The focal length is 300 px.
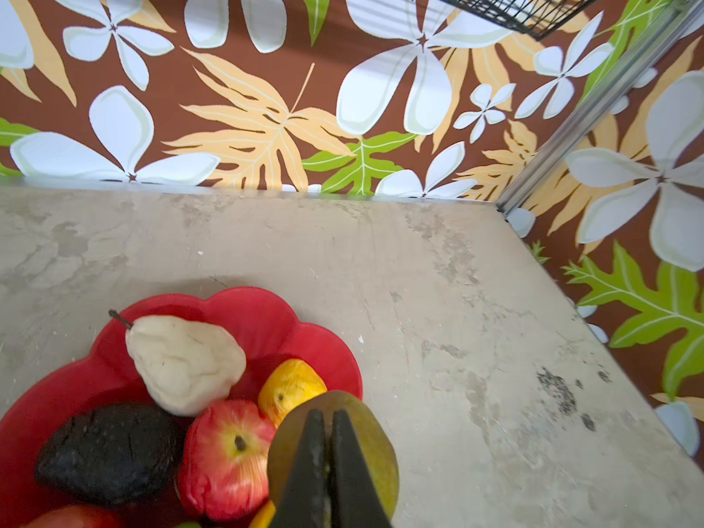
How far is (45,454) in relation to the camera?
0.162 m

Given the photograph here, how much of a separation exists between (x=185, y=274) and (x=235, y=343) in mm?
124

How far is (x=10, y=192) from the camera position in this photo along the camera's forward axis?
29.2cm

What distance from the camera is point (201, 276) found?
0.319 m

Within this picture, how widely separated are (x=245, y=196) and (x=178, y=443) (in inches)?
11.98

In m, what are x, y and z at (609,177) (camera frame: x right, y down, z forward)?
(0.445, -0.141, 0.557)

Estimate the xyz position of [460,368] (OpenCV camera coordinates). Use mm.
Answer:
(131, 119, 377)

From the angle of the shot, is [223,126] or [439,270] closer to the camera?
[223,126]

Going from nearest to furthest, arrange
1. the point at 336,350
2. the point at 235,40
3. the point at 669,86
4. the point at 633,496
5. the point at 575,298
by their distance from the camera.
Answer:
the point at 336,350 → the point at 235,40 → the point at 633,496 → the point at 669,86 → the point at 575,298

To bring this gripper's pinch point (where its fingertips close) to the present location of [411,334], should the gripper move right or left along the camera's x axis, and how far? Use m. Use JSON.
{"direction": "right", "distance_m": 0.081}

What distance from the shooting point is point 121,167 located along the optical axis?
0.365m

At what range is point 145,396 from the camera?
223 mm

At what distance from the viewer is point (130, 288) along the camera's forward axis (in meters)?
0.283

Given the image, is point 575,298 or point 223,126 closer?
point 223,126

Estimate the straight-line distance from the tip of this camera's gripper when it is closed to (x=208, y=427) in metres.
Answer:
0.136

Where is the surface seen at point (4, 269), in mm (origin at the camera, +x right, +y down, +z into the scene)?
(-326, 4, 250)

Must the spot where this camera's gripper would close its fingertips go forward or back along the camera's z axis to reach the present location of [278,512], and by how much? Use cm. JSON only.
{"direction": "back", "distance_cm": 3.6}

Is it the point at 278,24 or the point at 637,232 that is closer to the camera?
the point at 278,24

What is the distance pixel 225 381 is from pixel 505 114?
0.565m

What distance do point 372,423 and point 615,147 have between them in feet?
2.182

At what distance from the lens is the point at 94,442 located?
0.555ft

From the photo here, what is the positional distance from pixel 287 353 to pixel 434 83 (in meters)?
0.397

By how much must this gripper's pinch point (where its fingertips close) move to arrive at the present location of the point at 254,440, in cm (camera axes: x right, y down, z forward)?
(-5.6, 6.0, 9.9)

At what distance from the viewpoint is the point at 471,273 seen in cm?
49.5

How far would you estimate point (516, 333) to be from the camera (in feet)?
1.479

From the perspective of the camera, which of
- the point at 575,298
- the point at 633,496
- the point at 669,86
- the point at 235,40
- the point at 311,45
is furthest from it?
the point at 575,298

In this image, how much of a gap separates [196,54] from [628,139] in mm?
666
